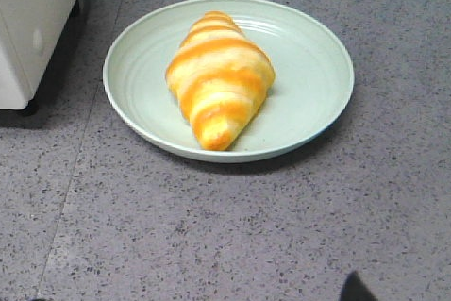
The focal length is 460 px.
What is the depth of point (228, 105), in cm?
33.2
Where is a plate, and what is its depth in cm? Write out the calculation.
Location: (309, 92)
Edge pixels: (103, 80), (353, 80)
Apparent span = 353 − 103 = 250 px
Actual span ≈ 19.2 cm
Distance from the camera = focal length × actual span / apparent span = 460 × 19.2 / 250 = 35.3 cm
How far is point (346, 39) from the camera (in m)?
0.44
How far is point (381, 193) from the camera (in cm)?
32.6
